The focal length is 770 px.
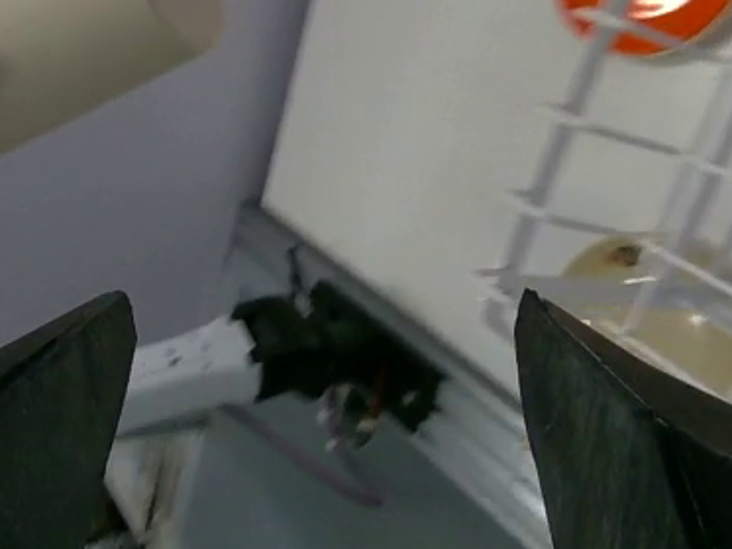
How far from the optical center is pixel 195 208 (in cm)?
94.3

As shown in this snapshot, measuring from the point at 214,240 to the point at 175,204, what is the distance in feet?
0.26

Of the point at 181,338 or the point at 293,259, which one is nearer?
the point at 181,338

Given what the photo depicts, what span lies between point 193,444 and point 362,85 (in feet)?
1.90

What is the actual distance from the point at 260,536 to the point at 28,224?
45.9 cm

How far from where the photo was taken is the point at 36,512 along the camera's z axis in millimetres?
105

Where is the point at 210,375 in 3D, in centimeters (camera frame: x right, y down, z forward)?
(-13.1, 8.4, 65.6)

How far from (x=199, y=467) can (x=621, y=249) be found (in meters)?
0.72

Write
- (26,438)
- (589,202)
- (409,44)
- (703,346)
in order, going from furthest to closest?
(409,44), (589,202), (703,346), (26,438)

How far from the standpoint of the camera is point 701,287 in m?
0.52

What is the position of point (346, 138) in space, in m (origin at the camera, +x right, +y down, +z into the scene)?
(-0.021, -0.147, 0.823)

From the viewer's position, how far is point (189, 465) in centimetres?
110.2

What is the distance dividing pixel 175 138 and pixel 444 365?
1.383 feet

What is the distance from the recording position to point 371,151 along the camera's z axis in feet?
2.59

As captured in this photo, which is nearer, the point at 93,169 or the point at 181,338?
the point at 181,338

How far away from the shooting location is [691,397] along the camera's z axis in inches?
3.76

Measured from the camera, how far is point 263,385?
682 mm

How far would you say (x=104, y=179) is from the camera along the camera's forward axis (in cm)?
85.8

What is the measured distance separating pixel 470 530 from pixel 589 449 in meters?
0.62

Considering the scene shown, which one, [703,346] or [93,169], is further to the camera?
[93,169]

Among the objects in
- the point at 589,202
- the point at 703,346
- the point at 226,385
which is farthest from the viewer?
the point at 226,385

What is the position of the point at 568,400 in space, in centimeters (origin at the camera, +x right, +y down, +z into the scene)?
(2.9, 1.8, 11.2)

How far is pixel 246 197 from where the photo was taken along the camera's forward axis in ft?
3.21
